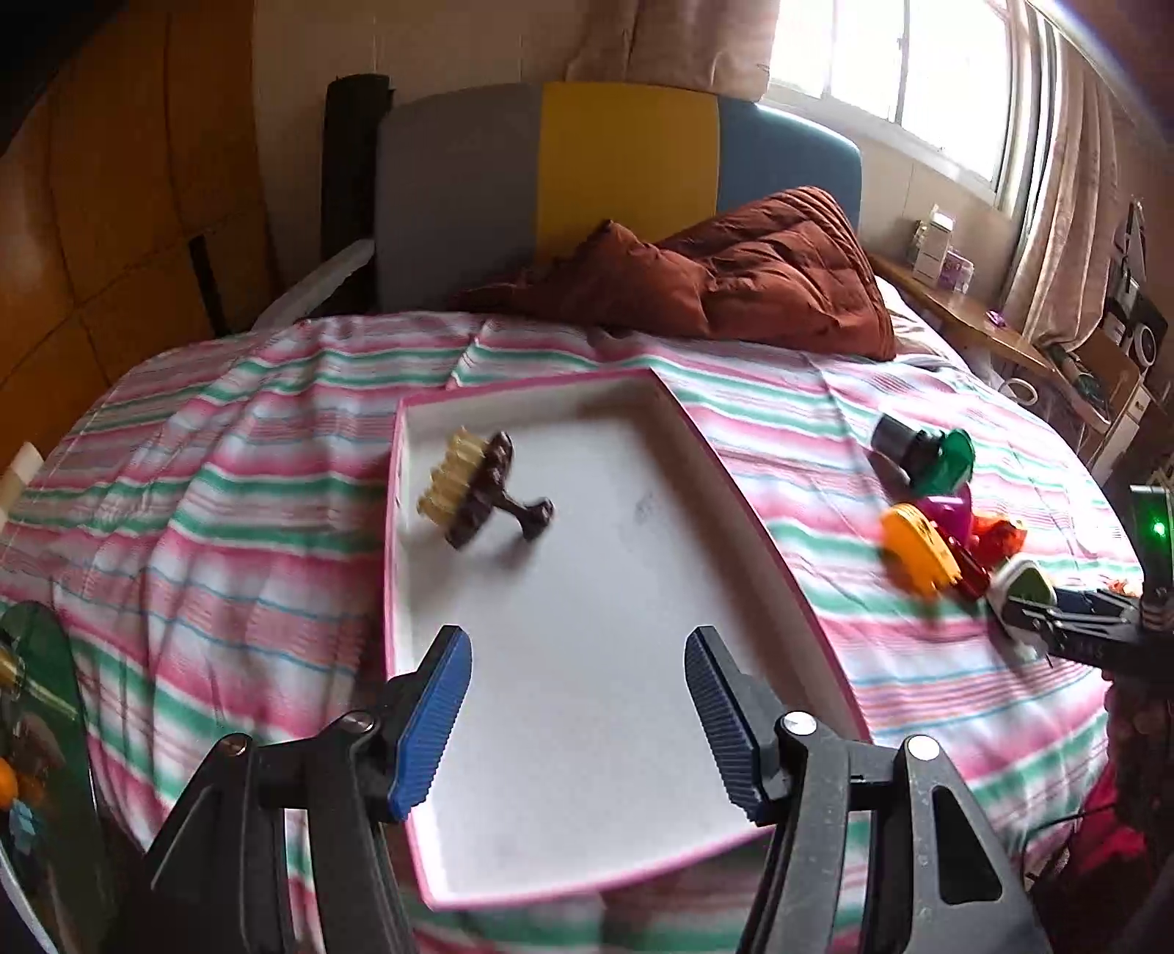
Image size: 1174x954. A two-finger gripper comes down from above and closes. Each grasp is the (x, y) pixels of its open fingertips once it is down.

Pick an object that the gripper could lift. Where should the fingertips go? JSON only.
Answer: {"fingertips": [[423, 540], [521, 462]]}

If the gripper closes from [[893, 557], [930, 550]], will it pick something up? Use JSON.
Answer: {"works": true}

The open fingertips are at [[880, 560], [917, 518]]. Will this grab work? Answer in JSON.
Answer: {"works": true}

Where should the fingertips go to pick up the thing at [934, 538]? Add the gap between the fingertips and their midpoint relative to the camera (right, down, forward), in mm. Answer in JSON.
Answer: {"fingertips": [[876, 515], [952, 597]], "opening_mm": 83, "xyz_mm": [233, 30, 247]}

